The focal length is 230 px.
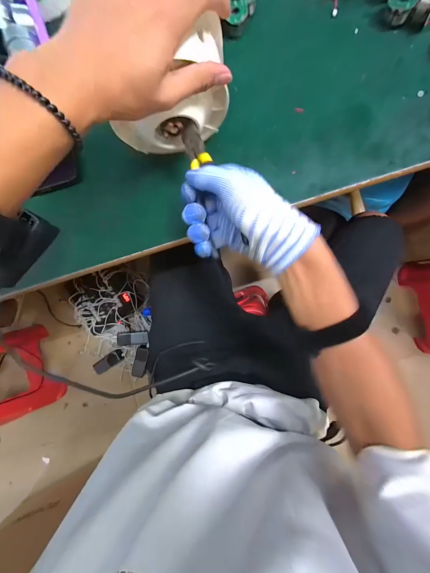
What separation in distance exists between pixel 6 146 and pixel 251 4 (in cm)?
36.5

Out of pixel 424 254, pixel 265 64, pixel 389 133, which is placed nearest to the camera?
pixel 389 133

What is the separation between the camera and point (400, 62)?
0.287 m

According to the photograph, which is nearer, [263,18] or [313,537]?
[313,537]

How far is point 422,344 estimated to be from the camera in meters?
1.038

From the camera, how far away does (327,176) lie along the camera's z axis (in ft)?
0.959

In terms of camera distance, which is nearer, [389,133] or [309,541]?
[309,541]

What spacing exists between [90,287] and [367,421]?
3.513 ft

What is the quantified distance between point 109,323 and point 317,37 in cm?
105.2

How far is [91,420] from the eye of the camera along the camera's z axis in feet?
3.688

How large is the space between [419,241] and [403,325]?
15.91 inches

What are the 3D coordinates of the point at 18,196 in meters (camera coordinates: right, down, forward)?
(-0.144, -0.066, 0.169)

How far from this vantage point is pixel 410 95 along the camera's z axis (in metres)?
0.283

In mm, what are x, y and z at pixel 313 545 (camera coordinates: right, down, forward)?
(72, 191, 176)

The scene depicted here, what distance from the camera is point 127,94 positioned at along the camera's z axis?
0.182 meters

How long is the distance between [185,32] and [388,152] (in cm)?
25.5

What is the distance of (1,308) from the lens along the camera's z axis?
102.6 cm

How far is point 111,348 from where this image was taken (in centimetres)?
109.6

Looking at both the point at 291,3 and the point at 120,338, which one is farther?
the point at 120,338

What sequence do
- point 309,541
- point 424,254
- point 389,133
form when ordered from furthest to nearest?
point 424,254, point 389,133, point 309,541

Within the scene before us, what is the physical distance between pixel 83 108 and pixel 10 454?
1554 millimetres

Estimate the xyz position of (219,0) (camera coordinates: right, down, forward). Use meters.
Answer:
(0.003, -0.238, 0.192)

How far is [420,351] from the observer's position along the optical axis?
104.3 cm
